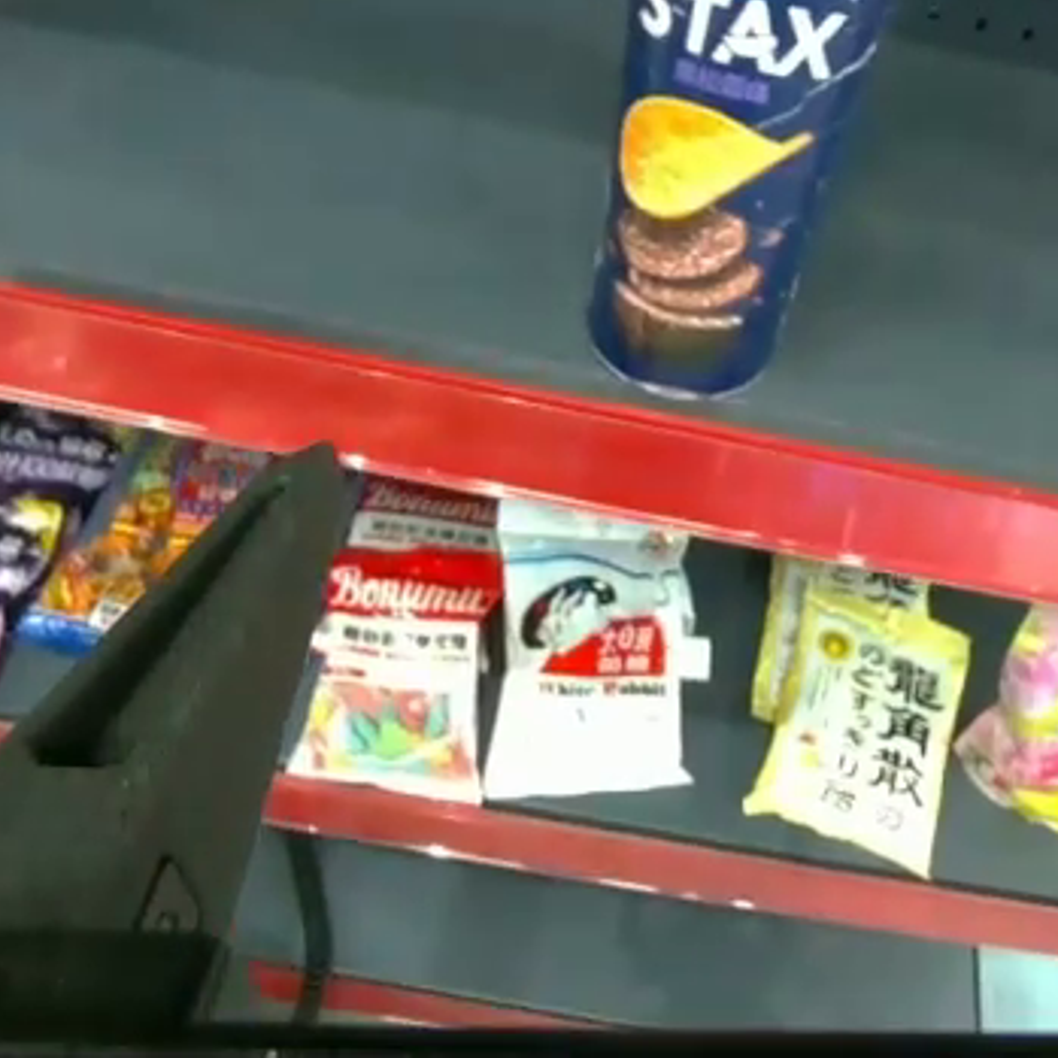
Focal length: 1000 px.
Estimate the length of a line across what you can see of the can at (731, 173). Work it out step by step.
Actual size ≈ 5.7 cm
Edge pixels: (615, 158), (822, 186)
Size in the image = √((822 − 615)² + (186 − 158)²) = 209 px
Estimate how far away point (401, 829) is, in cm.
67.7
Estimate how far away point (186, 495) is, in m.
0.734
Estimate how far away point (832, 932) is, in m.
1.015
